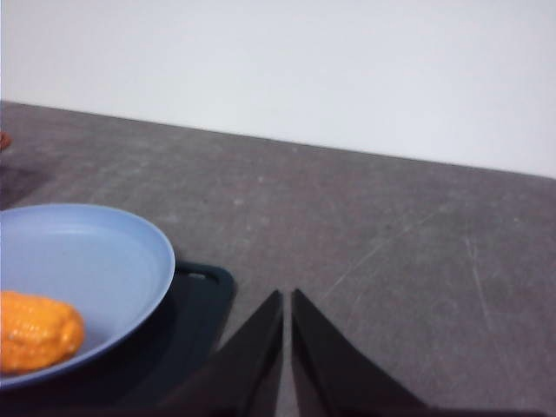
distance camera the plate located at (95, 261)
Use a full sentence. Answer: Looking through the camera, the plate located at (95, 261) is about 13.3 inches away.
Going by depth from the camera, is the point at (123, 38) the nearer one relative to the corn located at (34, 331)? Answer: No.
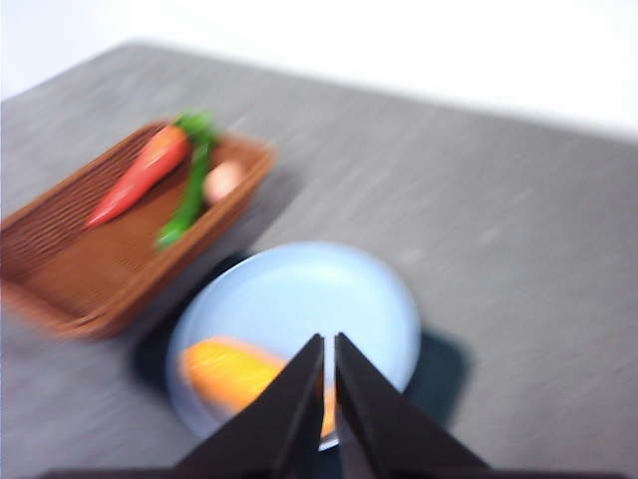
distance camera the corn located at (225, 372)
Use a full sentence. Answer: Looking through the camera, the corn located at (225, 372) is about 13.4 inches away.
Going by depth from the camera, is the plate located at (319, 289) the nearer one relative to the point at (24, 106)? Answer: Yes.
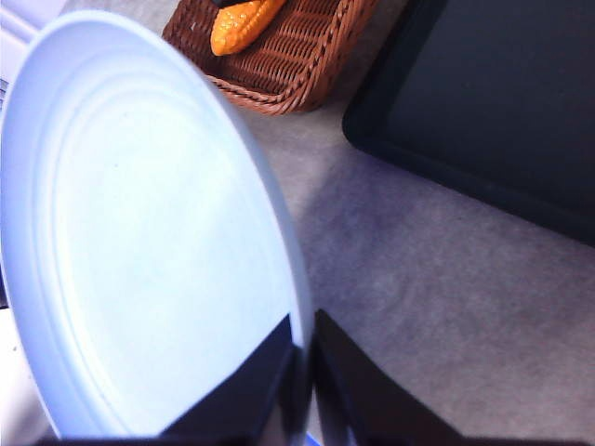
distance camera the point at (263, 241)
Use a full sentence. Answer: Looking through the camera, the point at (263, 241) is about 5.1 inches away.
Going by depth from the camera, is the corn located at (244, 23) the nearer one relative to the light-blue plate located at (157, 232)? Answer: No.
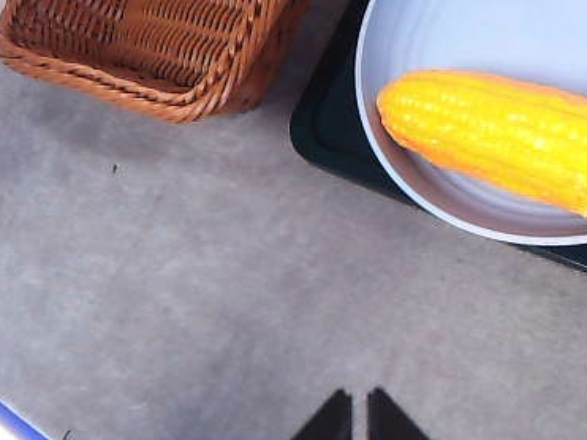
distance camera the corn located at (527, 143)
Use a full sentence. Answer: Looking through the camera, the corn located at (527, 143) is about 10.8 inches away.
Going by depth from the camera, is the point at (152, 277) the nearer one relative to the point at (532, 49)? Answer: No.
